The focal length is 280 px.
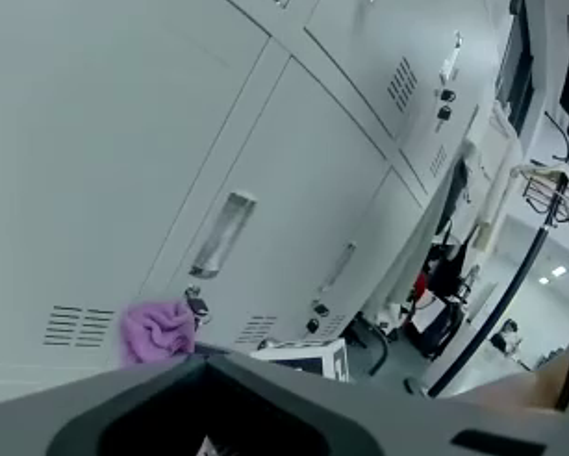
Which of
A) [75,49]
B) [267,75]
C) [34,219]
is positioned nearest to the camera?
[75,49]

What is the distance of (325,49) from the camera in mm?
277

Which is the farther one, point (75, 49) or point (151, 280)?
point (151, 280)

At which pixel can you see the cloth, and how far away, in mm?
[158,329], 247 mm

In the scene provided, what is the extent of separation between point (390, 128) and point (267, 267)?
28.4 centimetres

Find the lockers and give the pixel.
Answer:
(93, 101)

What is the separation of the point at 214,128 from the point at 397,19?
31.1 cm

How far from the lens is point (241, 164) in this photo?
276 millimetres

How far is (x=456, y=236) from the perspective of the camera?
1.403 metres

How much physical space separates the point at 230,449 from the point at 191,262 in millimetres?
232

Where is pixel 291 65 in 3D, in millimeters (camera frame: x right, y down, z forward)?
(14, -160, 259)

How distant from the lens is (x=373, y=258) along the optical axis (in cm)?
63.8

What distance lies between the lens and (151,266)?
0.262m

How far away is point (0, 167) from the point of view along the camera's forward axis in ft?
0.420

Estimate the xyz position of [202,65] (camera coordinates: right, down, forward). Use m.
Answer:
(-0.060, -0.133, 0.200)

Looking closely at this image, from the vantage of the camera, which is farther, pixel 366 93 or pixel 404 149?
pixel 404 149

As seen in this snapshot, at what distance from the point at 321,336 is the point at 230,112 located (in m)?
0.610

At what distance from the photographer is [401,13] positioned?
33.4 centimetres

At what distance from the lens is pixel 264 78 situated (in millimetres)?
245
